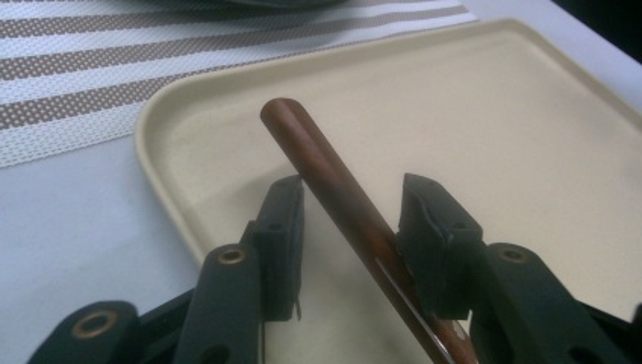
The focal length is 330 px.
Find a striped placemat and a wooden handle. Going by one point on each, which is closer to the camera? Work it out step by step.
Striped placemat: pixel (93, 52), depth ≈ 13.9 cm
Wooden handle: pixel (335, 187), depth ≈ 9.1 cm
Compare the depths: 9.1 < 13.9
Closer: wooden handle
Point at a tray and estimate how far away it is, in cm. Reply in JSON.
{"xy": [462, 105], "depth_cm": 21.7}
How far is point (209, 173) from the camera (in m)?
0.124
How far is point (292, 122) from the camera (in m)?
0.092
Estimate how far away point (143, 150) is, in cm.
10.7
